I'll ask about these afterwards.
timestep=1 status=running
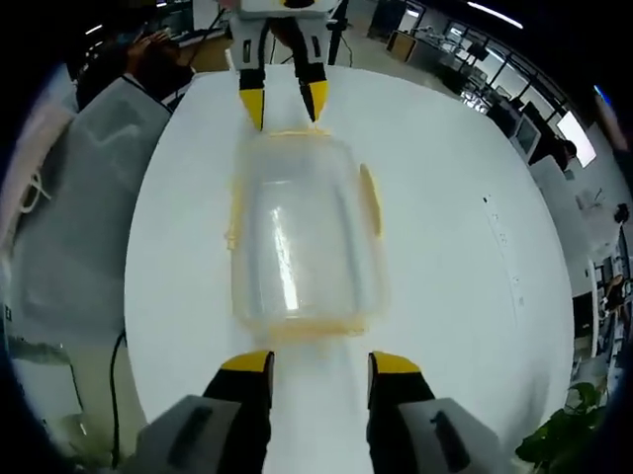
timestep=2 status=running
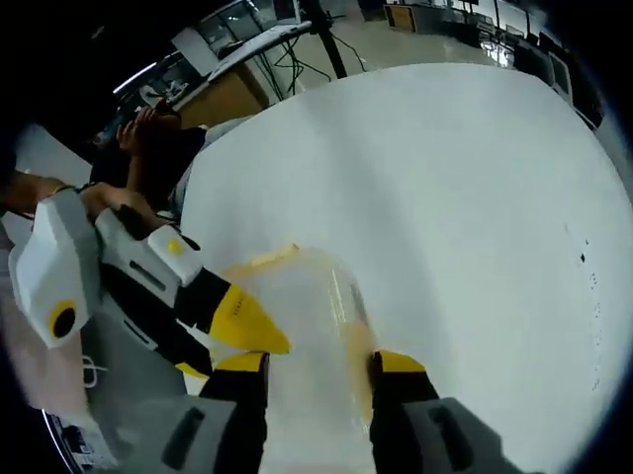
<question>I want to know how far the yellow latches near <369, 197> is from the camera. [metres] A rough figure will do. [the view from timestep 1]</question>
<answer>0.25 meters</answer>
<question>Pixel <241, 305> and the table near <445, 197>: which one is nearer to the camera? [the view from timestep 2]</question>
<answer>Pixel <241, 305></answer>
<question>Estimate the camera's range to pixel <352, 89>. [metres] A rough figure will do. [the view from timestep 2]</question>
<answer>0.31 meters</answer>
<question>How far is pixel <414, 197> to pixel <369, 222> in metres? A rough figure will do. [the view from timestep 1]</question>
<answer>0.09 meters</answer>
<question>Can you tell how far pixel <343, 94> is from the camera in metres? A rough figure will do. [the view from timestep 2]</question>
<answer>0.31 meters</answer>
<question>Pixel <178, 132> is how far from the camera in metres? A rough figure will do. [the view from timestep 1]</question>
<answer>0.25 meters</answer>
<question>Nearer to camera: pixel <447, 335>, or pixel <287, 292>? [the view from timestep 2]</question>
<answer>Pixel <447, 335></answer>
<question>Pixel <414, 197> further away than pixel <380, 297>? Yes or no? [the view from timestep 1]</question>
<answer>Yes</answer>
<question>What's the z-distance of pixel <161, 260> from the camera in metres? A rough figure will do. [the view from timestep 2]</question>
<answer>0.08 meters</answer>
